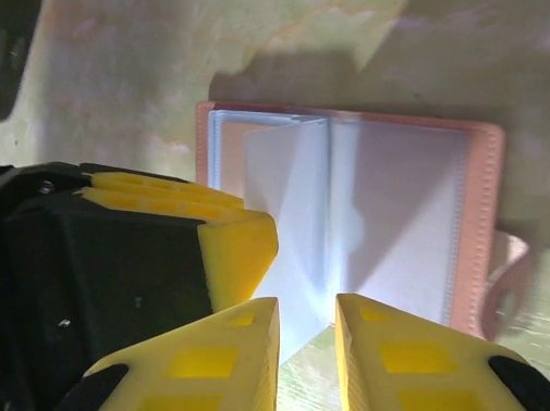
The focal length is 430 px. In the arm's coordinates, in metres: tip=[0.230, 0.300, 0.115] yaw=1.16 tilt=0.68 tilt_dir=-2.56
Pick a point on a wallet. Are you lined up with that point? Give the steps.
Wallet: pixel (379, 199)
Going straight down, the gripper lands at: (431, 225)
Error right in the picture ≈ -0.021 m
Error up in the picture ≈ 0.008 m
Picture right, in the arm's axes = (cos(yaw), sin(yaw)) = (cos(1.16), sin(1.16)) = (0.399, 0.917)
Picture up, in the arm's axes = (-sin(yaw), cos(yaw)) = (-0.917, 0.399)
Move = error right * picture right + error up * picture up = -0.021 * (0.399, 0.917) + 0.008 * (-0.917, 0.399) = (-0.016, -0.016) m
New position = tip + move = (0.230, 0.300) + (-0.016, -0.016) = (0.214, 0.284) m
Length of the move = sqrt((-0.016)^2 + (-0.016)^2) = 0.023 m
Lined up (within 0.02 m)? 0.023 >= 0.02, so no
